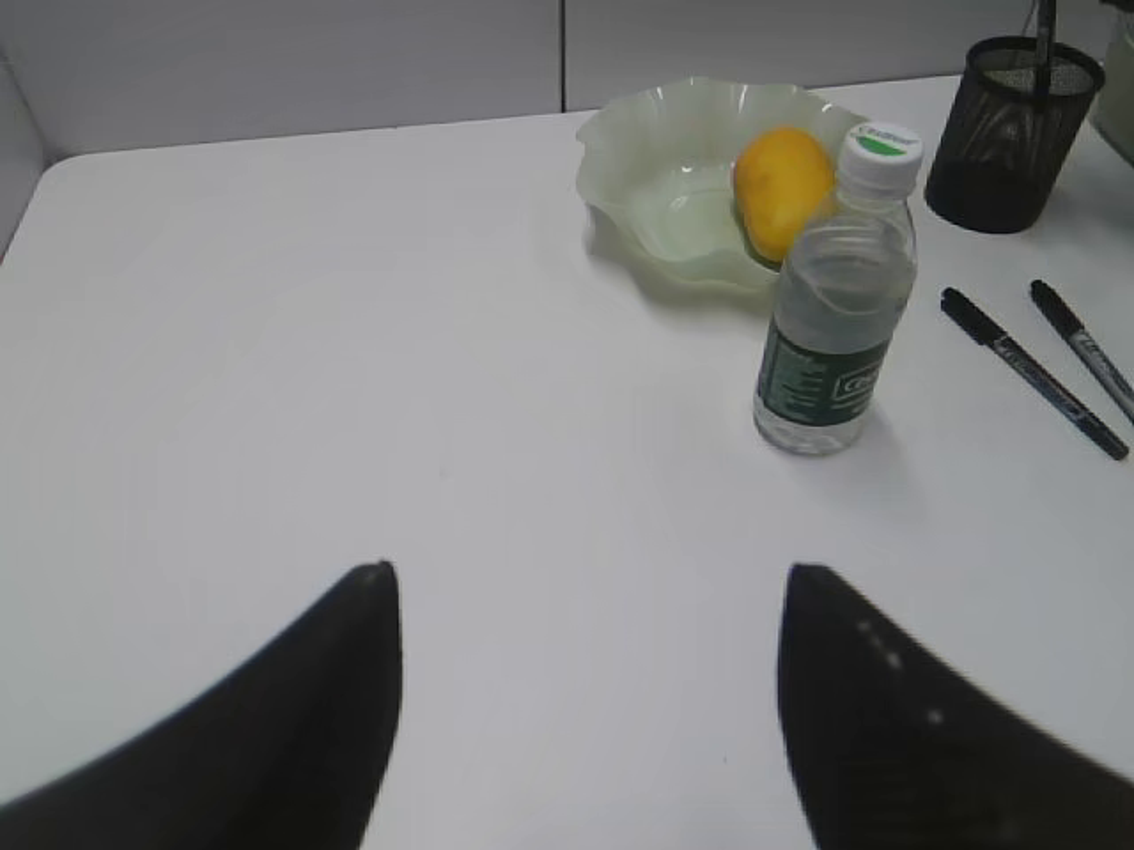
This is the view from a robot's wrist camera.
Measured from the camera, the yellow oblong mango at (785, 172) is 54.8 centimetres away.
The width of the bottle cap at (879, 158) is 3.1 centimetres.
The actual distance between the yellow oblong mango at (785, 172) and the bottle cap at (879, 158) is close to 20.9 centimetres.
